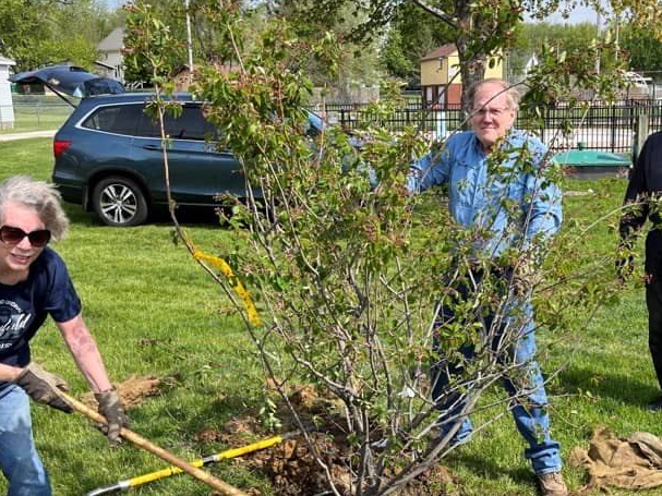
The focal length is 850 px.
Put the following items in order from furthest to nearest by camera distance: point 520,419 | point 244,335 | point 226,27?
point 244,335 → point 520,419 → point 226,27

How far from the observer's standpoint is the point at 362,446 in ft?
10.6

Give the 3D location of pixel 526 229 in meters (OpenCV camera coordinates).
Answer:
(0.76, -0.07, 3.26)

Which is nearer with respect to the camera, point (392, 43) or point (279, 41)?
point (279, 41)

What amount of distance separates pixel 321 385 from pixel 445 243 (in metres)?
0.70

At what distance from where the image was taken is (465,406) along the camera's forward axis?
3337 mm

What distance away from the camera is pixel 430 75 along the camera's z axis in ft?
151

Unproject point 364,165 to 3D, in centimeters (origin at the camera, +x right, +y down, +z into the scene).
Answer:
(12, -28, 290)

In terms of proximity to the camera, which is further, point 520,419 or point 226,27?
point 520,419

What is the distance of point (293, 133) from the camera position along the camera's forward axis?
2.88 m

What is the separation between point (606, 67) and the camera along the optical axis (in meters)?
2.91

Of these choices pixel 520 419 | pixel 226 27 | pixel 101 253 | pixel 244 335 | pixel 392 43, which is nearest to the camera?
pixel 226 27

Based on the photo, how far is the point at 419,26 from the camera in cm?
1440

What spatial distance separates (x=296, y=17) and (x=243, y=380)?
8051mm

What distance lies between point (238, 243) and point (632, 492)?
2.20 meters

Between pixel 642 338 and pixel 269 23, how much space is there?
4475mm

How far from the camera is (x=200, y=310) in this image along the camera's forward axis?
743cm

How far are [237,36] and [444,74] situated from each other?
115ft

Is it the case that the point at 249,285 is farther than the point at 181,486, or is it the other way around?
the point at 181,486

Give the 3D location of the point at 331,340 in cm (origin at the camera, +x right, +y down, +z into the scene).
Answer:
(0, 32, 296)

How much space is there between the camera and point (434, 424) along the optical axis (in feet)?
10.2

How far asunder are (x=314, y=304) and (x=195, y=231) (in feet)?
27.8

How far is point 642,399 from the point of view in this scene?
498 centimetres
